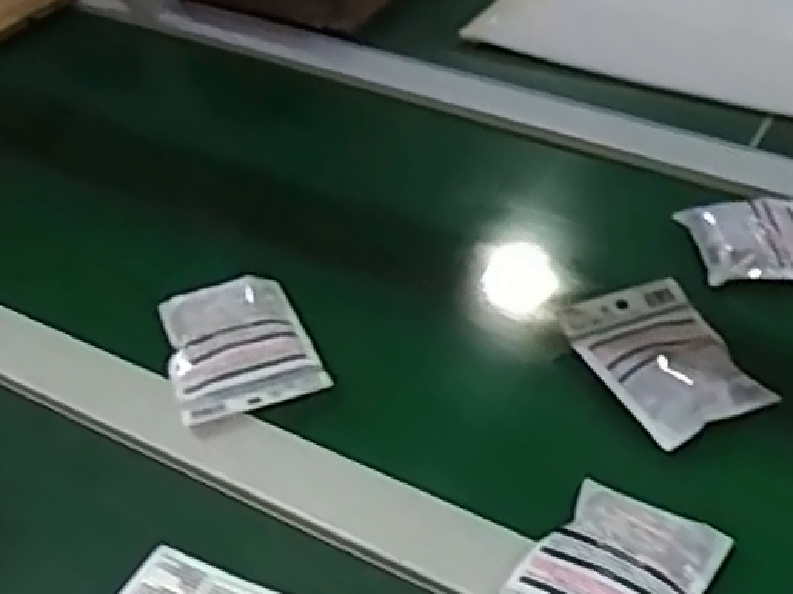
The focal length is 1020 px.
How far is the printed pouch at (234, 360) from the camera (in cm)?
69.6
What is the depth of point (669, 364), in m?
0.676
